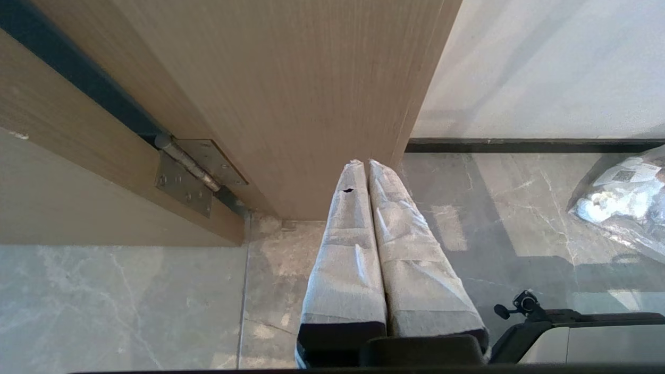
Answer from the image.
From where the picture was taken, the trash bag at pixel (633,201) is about 630 millimetres away.
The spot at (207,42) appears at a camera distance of 221 millimetres.
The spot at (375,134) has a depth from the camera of 334 millimetres.
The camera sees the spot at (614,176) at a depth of 657 millimetres.
